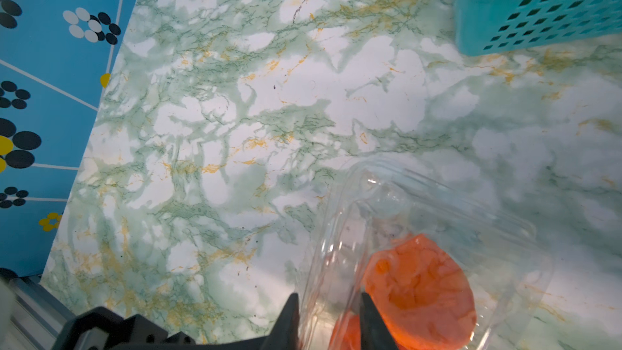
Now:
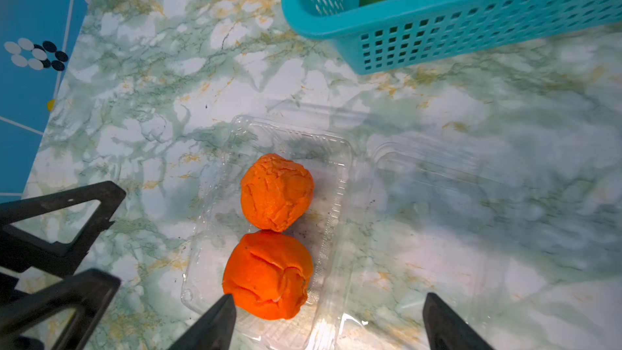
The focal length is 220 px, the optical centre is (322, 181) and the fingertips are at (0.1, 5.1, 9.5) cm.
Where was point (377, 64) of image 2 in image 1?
[502, 43]
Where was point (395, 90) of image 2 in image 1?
[514, 77]
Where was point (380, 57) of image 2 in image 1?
[514, 33]
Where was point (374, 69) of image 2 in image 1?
[492, 50]
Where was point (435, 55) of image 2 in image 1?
[582, 33]
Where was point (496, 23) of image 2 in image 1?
out of view
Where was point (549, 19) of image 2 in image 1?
out of view
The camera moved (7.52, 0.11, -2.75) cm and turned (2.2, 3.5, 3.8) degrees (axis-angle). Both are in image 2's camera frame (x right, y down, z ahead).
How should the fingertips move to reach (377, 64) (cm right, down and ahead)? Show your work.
In image 1: (502, 43)
Lens distortion: small
With the camera's turn undone = (502, 43) rotated by (-2.2, -3.5, -3.8) degrees = (468, 50)
Parallax in x = 468 - 377 = 91 px
Pixels from centre = 468 - 322 = 146 px
Depth = (focal length · move right - pixels from centre · move ahead) / parallax = (220 · 7.52 - 146 · (-2.75)) / 91 = (1654.4 - (-401.5)) / 91 = 2055.9 / 91 = 22.6 cm
Right of the camera ≈ 5.6 cm
Down from the camera ≈ -11.1 cm
From the fingertips = (right, down, depth) - fingertips = (5.6, -11.1, 22.6) - (0.1, 5.1, 9.5) = (5.5, -16.2, 13.1) cm
Between the fingers? no
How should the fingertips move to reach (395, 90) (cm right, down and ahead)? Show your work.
In image 1: (514, 77)
Lens distortion: small
With the camera's turn undone = (514, 77) rotated by (-2.2, -3.5, -3.8) degrees = (482, 81)
Parallax in x = 482 - 395 = 87 px
Pixels from centre = 482 - 322 = 160 px
Depth = (focal length · move right - pixels from centre · move ahead) / parallax = (220 · 7.52 - 160 · (-2.75)) / 87 = (1654.4 - (-440)) / 87 = 2094.4 / 87 = 24.1 cm
Right of the camera ≈ 8.0 cm
Down from the camera ≈ -9.2 cm
From the fingertips = (right, down, depth) - fingertips = (8.0, -9.2, 24.1) - (0.1, 5.1, 9.5) = (7.9, -14.3, 14.6) cm
Between the fingers? no
